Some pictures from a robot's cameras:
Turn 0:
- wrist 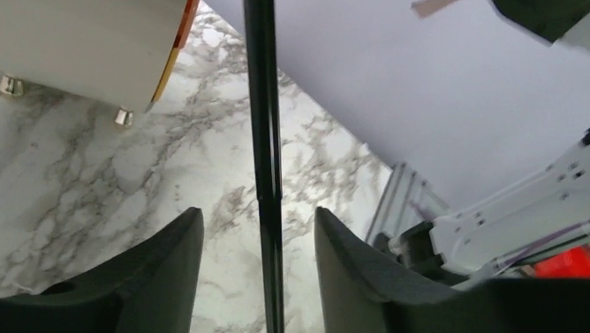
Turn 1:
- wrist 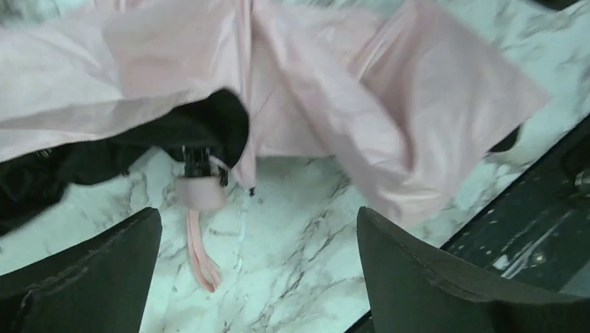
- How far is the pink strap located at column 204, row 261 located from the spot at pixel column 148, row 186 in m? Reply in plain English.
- That's roughly 0.078 m.
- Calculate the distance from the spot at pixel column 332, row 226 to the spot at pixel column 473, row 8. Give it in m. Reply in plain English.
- Looks like 0.257 m.
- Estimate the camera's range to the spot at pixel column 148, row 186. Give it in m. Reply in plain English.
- The depth is 0.306 m.
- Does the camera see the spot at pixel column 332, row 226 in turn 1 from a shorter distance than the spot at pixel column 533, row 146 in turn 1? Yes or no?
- yes
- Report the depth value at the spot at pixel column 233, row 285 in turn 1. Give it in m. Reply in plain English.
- 0.327 m from the camera.
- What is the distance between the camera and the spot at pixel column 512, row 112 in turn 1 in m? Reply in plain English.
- The camera is 0.296 m from the spot at pixel column 512, row 112 in turn 1.
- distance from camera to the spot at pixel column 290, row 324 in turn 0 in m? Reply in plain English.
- Depth: 0.474 m.
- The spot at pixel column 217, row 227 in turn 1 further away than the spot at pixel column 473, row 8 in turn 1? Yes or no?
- no
